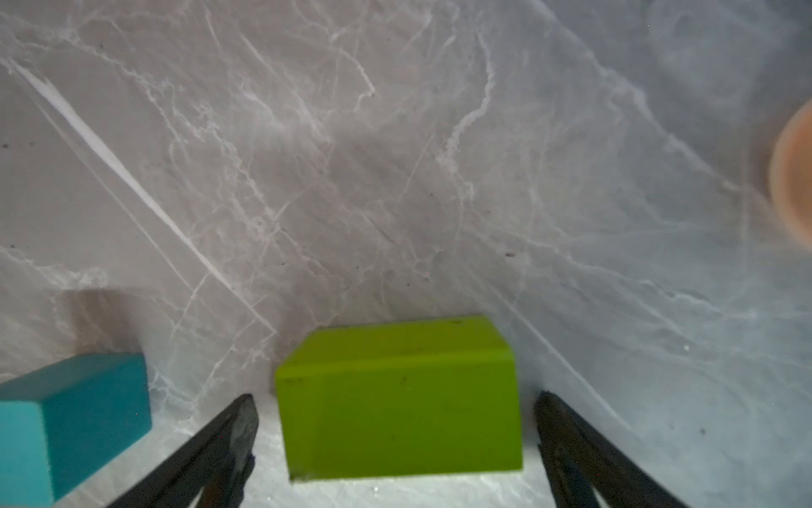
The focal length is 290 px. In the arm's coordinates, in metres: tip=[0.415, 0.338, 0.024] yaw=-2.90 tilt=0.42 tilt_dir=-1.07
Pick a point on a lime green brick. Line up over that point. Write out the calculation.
Lime green brick: at (400, 396)
Going straight down, the gripper lands at: (393, 409)
Gap right in the image: about 0.004 m
Gap up in the image: about 0.017 m
Image right, in the arm's axes = (cos(yaw), sin(yaw)) = (cos(-2.90), sin(-2.90)) = (-0.971, -0.239)
Image up, in the arm's axes = (-sin(yaw), cos(yaw)) = (0.239, -0.971)
Move = gap right * image right + gap up * image up = 0.004 * (-0.971, -0.239) + 0.017 * (0.239, -0.971) = (0.000, -0.017) m
Goal = tip + move = (0.415, 0.338) + (0.000, -0.017) = (0.415, 0.321) m
Length of the move = sqrt(0.000^2 + (-0.017)^2) = 0.017 m
Lined up before the move (within 0.02 m)? 0.017 < 0.02, so yes
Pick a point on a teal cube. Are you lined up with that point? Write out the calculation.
Teal cube: at (74, 418)
Going straight down, the gripper lands at: (393, 409)
Gap right in the image: about -0.093 m
Gap up in the image: about 0.002 m
Image right, in the arm's axes = (cos(yaw), sin(yaw)) = (cos(-2.90), sin(-2.90)) = (-0.971, -0.239)
Image up, in the arm's axes = (-sin(yaw), cos(yaw)) = (0.239, -0.971)
Move = gap right * image right + gap up * image up = -0.093 * (-0.971, -0.239) + 0.002 * (0.239, -0.971) = (0.091, 0.020) m
Goal = tip + move = (0.415, 0.338) + (0.091, 0.020) = (0.506, 0.358) m
Length of the move = sqrt(0.091^2 + 0.020^2) = 0.093 m
Lined up (within 0.02 m)? 0.093 >= 0.02, so no
